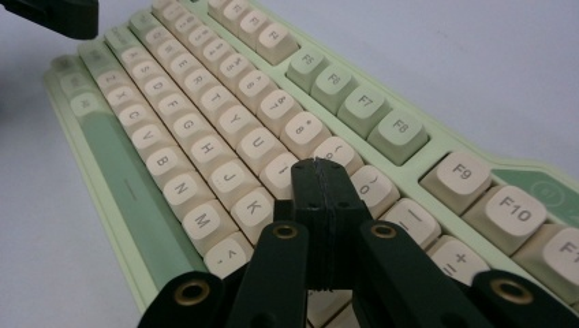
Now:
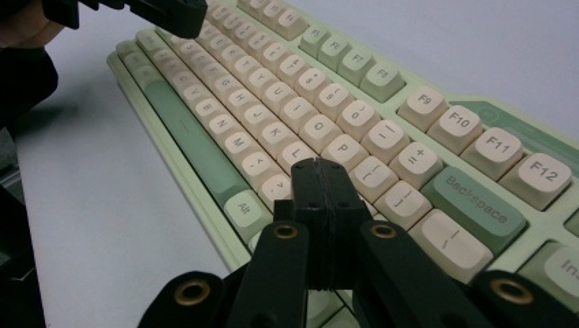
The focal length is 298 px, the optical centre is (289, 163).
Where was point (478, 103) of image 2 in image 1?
[533, 174]
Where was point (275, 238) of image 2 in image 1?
on the gripper
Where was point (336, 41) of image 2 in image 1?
[335, 73]
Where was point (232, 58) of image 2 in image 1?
[199, 88]
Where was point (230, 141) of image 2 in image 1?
[190, 219]
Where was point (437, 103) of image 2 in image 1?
[480, 179]
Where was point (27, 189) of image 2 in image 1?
out of view
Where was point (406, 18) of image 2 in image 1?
[415, 32]
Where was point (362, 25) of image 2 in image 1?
[363, 39]
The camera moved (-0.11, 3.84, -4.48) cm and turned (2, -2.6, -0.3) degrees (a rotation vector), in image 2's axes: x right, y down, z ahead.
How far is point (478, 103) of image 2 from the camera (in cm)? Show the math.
In image 1: (533, 174)
Lens distortion: small
Corrected for the turn = (533, 174) rotated by (-2, 2.6, 0.3) degrees = (557, 186)
Shift in y = 186 - 103 = 83 px
Pixels from centre = 186 - 163 = 23 px
Depth = (focal length * move down - pixels from centre * move ahead) / shift = (298 * 3.84 - 23 * (-4.48)) / 83 = (1144.32 - (-103.04)) / 83 = 1247.36 / 83 = 15.0 cm
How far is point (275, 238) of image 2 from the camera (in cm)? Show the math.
In image 1: it moves with the camera, so can't triangulate
Depth ~ 6.7 cm
